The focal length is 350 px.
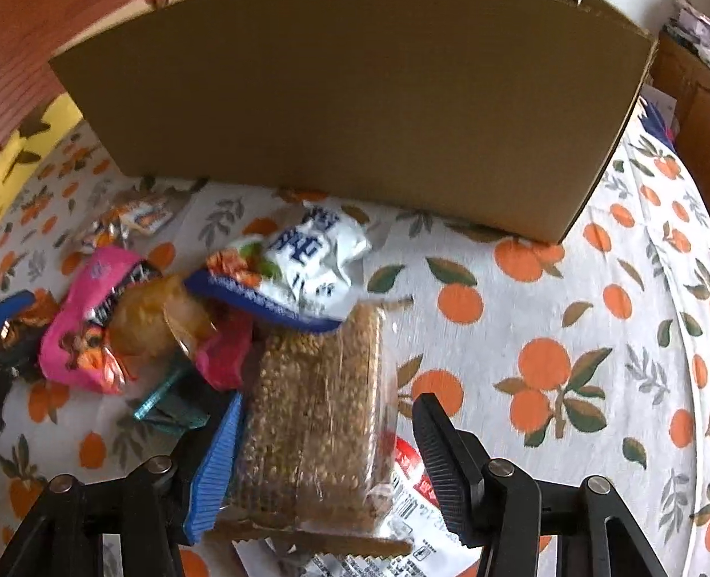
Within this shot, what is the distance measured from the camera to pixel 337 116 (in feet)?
0.45

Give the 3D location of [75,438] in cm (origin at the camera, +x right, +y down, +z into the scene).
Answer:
(-14.4, 7.6, 12.6)

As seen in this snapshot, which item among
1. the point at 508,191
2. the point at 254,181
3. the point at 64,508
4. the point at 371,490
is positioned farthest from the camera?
the point at 254,181

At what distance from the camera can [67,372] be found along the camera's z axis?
0.384 feet

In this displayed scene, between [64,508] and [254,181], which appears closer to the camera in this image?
[64,508]

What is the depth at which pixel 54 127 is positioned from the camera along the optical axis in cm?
38.2

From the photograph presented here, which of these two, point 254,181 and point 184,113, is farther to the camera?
point 254,181

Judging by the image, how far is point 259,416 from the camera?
0.328ft

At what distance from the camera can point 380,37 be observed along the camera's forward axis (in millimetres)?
99

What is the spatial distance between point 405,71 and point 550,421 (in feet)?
0.49

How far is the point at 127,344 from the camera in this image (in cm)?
12.6

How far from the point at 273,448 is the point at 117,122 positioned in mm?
212

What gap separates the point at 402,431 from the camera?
128 mm

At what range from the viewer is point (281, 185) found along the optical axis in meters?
0.19

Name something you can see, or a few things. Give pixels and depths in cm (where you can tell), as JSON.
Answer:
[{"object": "white printed pouch", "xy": [356, 574], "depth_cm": 8.5}, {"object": "clear-wrapped brown cracker pack", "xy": [316, 414]}]

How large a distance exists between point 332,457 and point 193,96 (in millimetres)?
167

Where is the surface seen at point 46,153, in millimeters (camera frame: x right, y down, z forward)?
(-507, -238, 383)

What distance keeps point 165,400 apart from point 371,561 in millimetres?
108
